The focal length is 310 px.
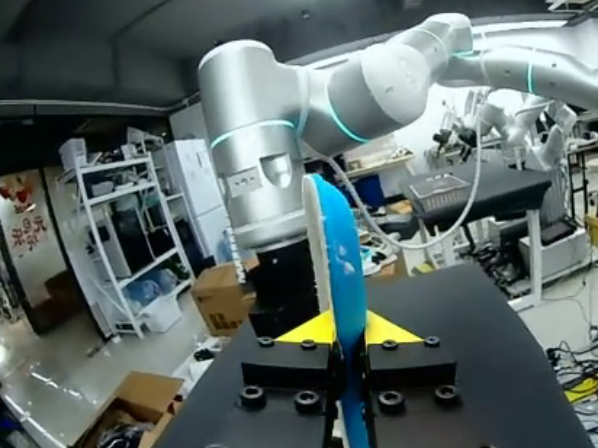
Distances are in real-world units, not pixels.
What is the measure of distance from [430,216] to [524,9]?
485.2cm

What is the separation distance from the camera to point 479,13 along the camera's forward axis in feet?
10.906

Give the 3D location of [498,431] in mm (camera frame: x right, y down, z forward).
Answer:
(241, 283, 268)

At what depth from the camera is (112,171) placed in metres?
2.947

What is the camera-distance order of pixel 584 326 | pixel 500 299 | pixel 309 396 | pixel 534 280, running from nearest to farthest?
pixel 309 396, pixel 500 299, pixel 584 326, pixel 534 280

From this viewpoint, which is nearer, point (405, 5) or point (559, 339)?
point (559, 339)

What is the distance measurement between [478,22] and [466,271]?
5.013 meters

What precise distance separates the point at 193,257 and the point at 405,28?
4525mm

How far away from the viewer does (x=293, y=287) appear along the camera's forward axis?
30.7 centimetres

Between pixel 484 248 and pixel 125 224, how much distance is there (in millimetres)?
3367

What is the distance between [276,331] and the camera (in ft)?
0.898

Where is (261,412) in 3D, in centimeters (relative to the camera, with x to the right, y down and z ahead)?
(-1.1, 4.8, 6.8)

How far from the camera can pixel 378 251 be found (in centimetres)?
152.5

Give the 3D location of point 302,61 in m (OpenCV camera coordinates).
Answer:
(-0.019, -2.570, 4.402)

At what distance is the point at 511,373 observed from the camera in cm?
34.8

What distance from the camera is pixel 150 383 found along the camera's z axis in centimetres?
130.5

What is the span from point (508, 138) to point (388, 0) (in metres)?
3.918

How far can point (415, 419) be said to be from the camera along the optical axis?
0.195ft

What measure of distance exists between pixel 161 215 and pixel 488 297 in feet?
12.331

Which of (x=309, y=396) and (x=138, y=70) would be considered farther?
(x=138, y=70)

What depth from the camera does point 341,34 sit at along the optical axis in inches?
157.47

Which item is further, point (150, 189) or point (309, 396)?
point (150, 189)

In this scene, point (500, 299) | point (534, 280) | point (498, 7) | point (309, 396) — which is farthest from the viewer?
point (498, 7)
